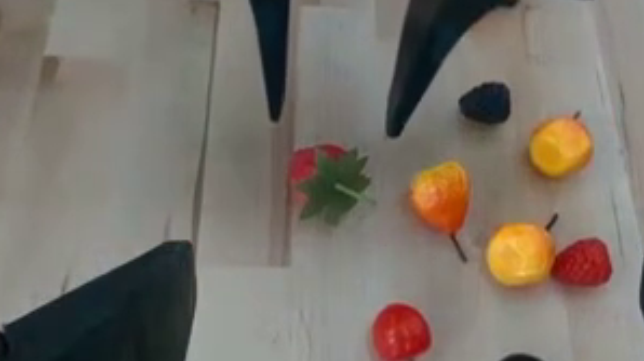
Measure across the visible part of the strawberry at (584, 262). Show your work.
Real span ≈ 2.5 cm
Edge pixels: (554, 262), (610, 262)
Apparent span = 610 − 554 = 56 px
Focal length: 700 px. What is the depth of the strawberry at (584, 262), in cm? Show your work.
Depth = focal length × real span / apparent span = 700 × 2.5 / 56 = 31.2 cm
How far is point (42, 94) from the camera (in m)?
0.35
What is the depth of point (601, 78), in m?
0.40
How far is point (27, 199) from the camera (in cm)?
32.3
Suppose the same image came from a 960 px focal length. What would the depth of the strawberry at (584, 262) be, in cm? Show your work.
Depth = focal length × real span / apparent span = 960 × 2.5 / 56 = 42.9 cm
